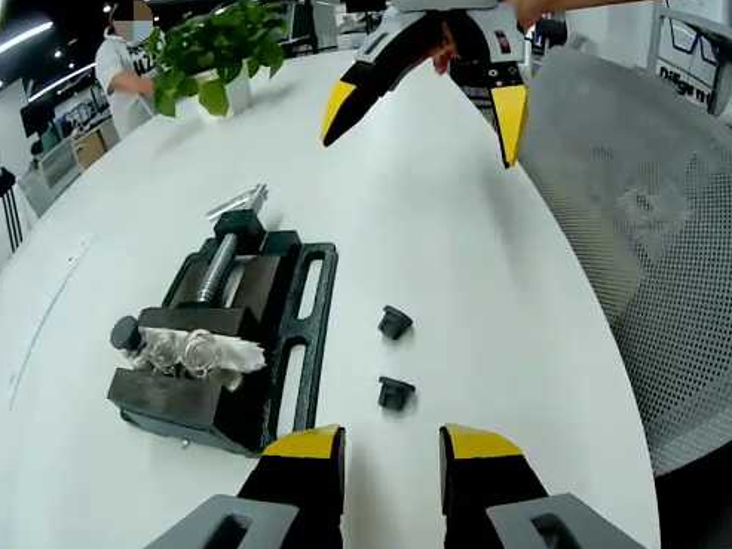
depth to the surface at (140, 373): 0.118 m.
the surface at (585, 350) depth from viewpoint: 0.150 m.
the surface at (603, 508)/the surface at (637, 396) farther from lens: The surface at (637, 396).
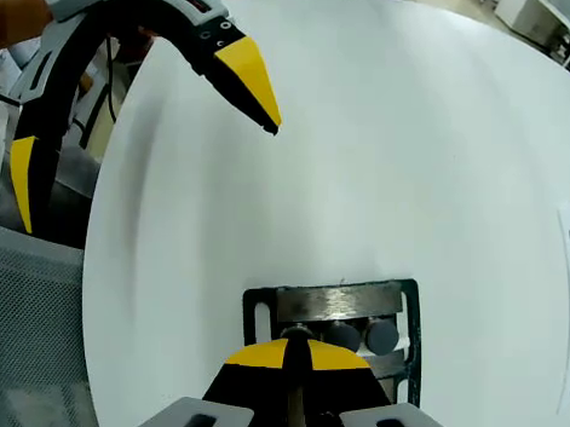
depth to the surface at (311, 282): 0.191 m.
the surface at (298, 243) depth from viewpoint: 0.202 m.
the surface at (468, 113)/the surface at (85, 323) farther from lens: The surface at (468, 113).
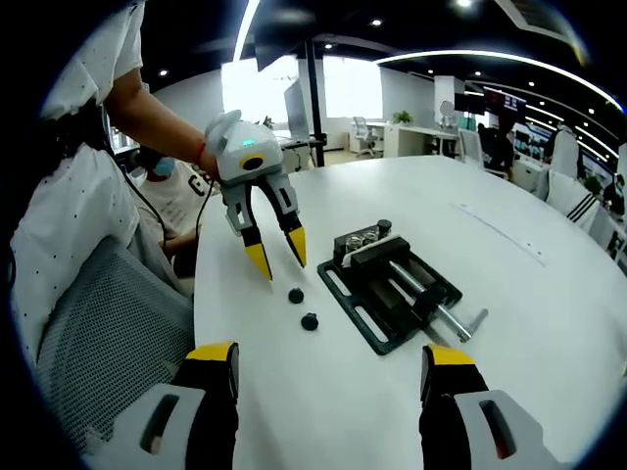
depth to the surface at (470, 153): 1.591 m.
the surface at (314, 129) depth from viewpoint: 0.848 m.
the surface at (430, 114)/the surface at (278, 329) farther from lens: The surface at (430, 114).
